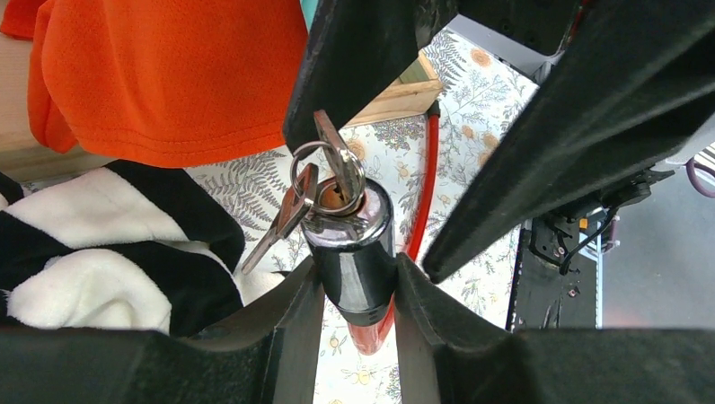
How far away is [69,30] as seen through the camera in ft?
0.527

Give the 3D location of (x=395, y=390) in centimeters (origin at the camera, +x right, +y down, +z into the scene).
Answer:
(3.6, 17.8, 35.9)

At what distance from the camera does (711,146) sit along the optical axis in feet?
2.567

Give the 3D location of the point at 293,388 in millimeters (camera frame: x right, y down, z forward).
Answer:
(-13, 36, 75)

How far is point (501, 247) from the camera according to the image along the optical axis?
47.8cm

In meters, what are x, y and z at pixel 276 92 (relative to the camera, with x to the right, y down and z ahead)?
(-0.030, -0.040, 0.142)

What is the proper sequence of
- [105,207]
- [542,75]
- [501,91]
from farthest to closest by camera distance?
[542,75] > [501,91] > [105,207]

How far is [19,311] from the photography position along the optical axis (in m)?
0.210

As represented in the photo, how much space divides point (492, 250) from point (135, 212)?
38.4 cm

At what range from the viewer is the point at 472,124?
0.564m

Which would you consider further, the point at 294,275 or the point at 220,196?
the point at 220,196

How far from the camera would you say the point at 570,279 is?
1.604ft

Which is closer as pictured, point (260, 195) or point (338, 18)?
point (338, 18)

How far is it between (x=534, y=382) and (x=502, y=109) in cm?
63.0

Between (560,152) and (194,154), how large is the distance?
0.457 ft

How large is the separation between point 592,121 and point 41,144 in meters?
0.366

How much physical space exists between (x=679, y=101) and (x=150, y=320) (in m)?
0.279

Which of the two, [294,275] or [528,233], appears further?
[528,233]

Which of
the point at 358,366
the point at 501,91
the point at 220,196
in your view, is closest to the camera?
the point at 358,366

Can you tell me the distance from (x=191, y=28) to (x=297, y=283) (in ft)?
0.282

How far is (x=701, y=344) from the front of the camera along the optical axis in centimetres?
3.3

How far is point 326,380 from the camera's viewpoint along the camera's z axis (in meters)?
0.343

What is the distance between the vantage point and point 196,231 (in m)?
0.286
